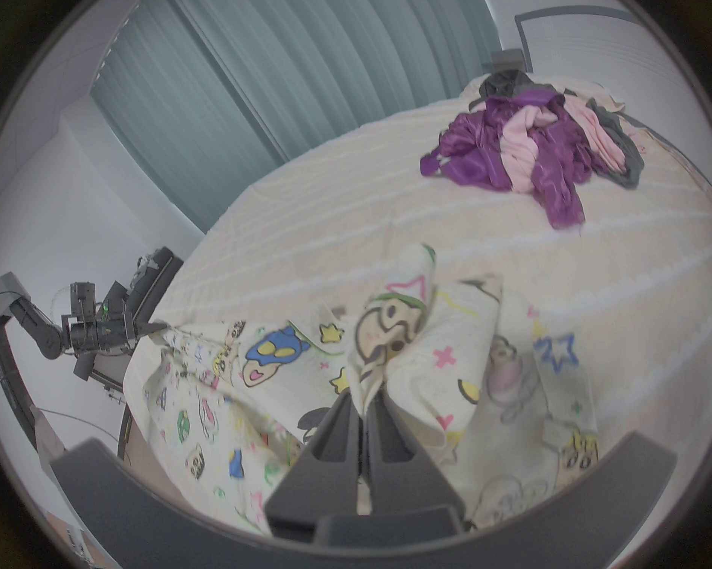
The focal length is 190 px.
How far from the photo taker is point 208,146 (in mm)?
1196

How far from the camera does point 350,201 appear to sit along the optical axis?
0.322m

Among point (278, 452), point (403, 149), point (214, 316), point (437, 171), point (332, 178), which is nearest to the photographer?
point (278, 452)

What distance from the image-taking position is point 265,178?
1.079 metres

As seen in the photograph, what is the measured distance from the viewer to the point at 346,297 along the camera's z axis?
0.192 metres

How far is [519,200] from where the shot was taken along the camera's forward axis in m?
0.174

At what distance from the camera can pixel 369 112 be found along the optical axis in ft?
3.383

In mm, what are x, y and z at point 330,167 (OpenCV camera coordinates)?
(-79, -359, 540)

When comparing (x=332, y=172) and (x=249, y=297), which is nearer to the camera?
(x=249, y=297)

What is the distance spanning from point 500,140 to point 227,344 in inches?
18.30

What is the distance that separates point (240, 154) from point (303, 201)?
1.477 meters

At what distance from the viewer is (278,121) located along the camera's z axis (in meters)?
1.096

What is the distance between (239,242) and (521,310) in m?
0.583

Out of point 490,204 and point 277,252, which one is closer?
point 490,204

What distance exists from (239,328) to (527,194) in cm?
40.2

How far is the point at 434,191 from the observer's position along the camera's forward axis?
245 millimetres

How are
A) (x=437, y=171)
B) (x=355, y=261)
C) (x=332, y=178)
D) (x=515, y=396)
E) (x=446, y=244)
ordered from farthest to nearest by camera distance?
(x=332, y=178), (x=437, y=171), (x=355, y=261), (x=446, y=244), (x=515, y=396)

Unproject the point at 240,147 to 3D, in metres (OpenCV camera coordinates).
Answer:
(-0.944, -1.114, 1.240)

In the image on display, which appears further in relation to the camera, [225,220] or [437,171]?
[225,220]

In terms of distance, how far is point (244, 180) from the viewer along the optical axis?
4.851 feet

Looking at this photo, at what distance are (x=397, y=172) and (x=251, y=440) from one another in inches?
16.57

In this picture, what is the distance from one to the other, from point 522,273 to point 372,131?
32.94 inches

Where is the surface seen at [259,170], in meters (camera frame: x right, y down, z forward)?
(-0.818, -0.967, 1.411)
